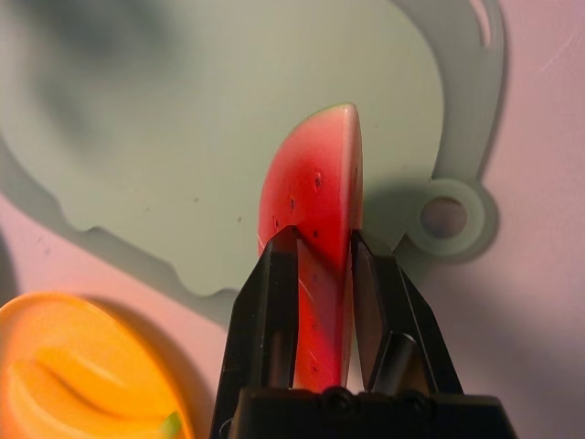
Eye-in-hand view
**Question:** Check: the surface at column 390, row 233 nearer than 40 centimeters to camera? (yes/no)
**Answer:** Yes

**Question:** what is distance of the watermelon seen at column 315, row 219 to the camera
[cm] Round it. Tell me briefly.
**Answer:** Around 12 centimeters.

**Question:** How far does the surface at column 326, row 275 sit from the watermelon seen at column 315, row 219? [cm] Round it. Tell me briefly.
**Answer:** 2 centimeters

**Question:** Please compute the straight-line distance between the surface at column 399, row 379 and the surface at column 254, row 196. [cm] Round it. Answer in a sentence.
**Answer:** The distance is about 13 centimeters.

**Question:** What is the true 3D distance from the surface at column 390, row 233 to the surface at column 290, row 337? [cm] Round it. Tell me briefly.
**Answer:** Somewhere around 10 centimeters.

